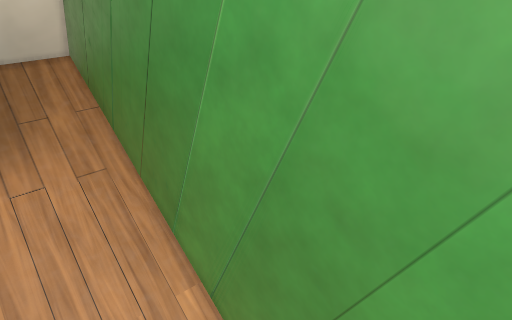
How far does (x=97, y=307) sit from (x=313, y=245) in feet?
2.83

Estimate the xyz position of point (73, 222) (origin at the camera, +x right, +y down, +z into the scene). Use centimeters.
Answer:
(-69.1, 23.7, 139.3)

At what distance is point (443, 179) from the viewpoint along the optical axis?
489 millimetres

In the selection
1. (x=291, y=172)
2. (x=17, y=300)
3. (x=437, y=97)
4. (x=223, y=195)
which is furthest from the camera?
(x=17, y=300)

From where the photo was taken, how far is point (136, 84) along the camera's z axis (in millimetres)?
1296

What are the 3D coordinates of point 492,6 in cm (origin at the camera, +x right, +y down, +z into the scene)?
(24.9, -16.2, 38.7)

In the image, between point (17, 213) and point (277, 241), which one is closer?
point (277, 241)

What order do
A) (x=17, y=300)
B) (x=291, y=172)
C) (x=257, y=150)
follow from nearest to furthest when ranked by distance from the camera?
(x=291, y=172) < (x=257, y=150) < (x=17, y=300)

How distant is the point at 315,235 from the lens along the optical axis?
0.74m

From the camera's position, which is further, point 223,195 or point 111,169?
point 111,169

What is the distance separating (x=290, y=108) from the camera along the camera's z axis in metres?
0.69

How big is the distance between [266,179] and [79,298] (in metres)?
0.85

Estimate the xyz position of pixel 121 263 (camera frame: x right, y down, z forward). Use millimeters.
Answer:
(-492, 378, 1344)

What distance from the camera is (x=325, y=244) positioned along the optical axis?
727 mm

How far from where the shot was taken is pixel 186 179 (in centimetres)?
119.4

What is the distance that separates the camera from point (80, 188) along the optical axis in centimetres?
148.9

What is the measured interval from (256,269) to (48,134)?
117.4 cm

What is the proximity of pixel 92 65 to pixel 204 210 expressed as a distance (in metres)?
0.97

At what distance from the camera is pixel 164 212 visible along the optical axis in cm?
148.1

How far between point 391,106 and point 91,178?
134.9cm

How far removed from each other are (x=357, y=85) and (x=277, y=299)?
2.053 ft

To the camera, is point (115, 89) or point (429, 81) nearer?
point (429, 81)

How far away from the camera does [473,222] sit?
0.47 meters
